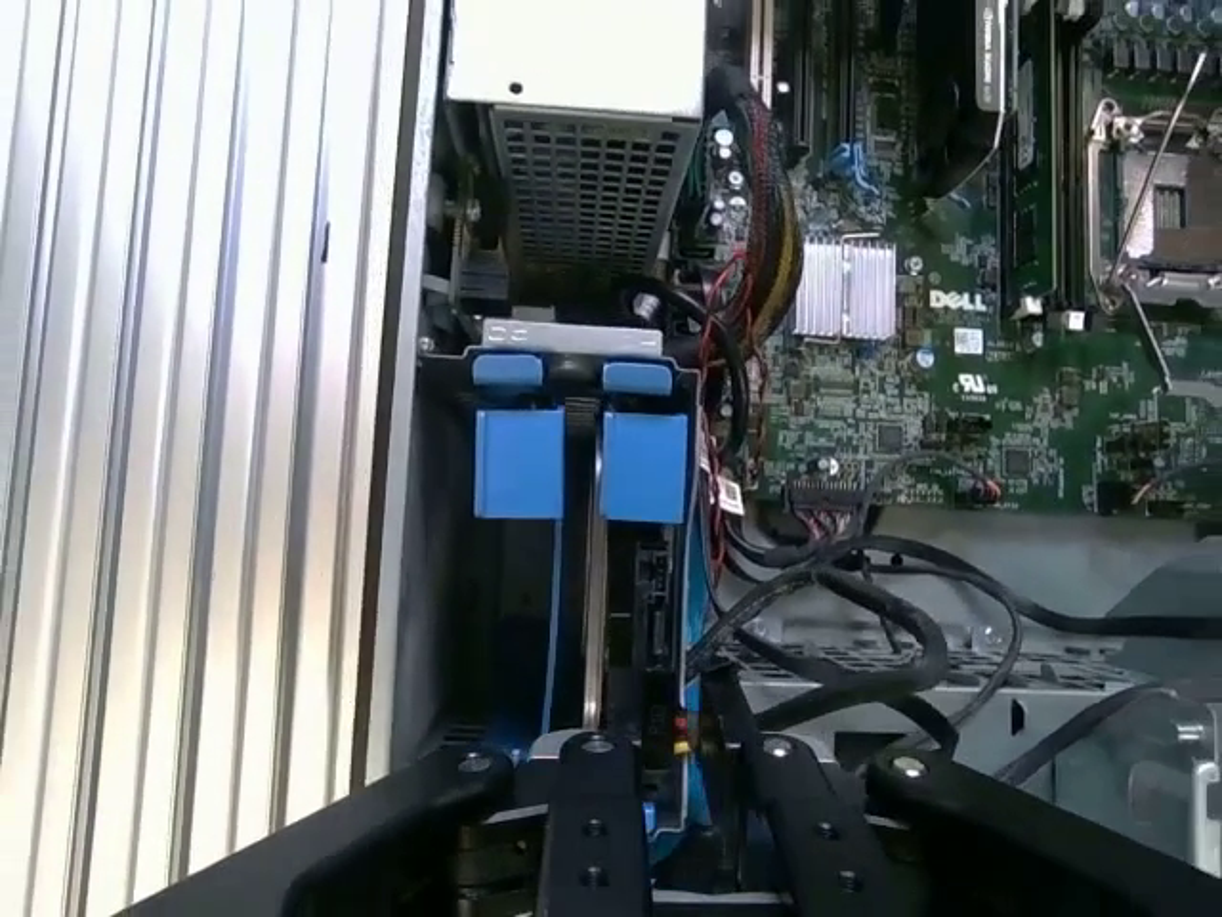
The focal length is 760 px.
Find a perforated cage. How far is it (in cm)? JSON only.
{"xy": [596, 182], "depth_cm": 21.5}
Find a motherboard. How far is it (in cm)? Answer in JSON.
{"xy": [1012, 363], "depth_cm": 33.5}
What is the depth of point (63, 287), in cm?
32.1
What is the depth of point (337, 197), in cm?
33.8
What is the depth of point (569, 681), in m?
0.208
